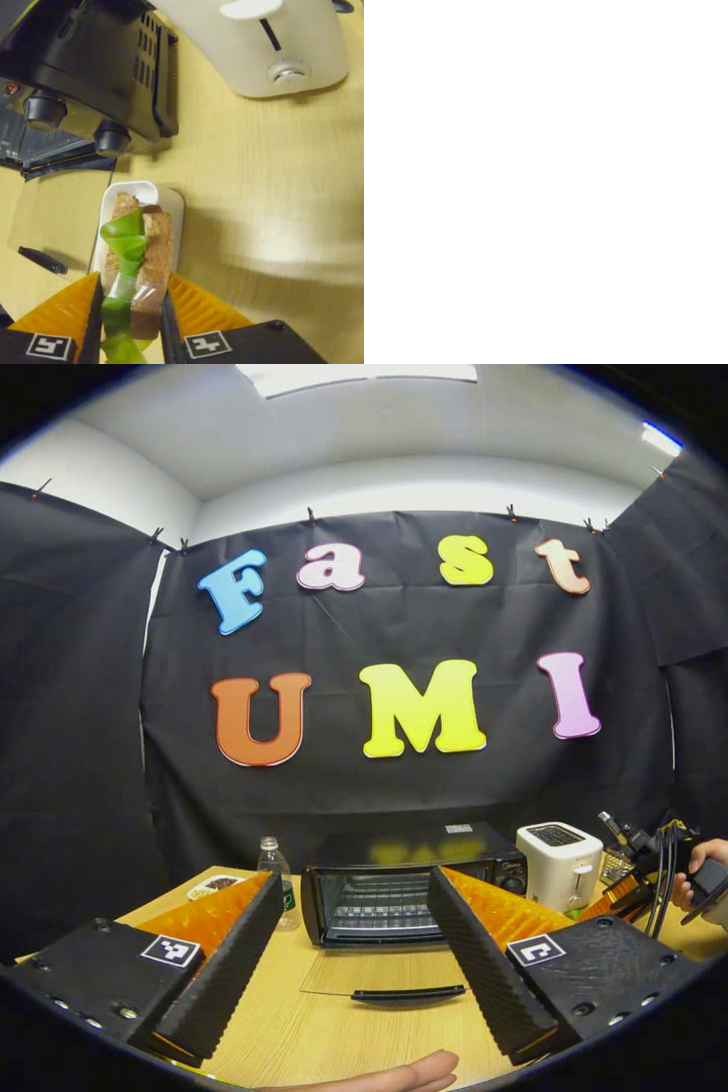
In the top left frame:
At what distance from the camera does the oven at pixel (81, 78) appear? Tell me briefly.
Maybe 15.1 cm.

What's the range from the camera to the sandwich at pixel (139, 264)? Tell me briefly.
Somewhere near 11.0 cm.

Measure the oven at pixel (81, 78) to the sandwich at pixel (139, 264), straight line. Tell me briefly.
Looks like 15.1 cm.

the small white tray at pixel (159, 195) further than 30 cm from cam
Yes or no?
no

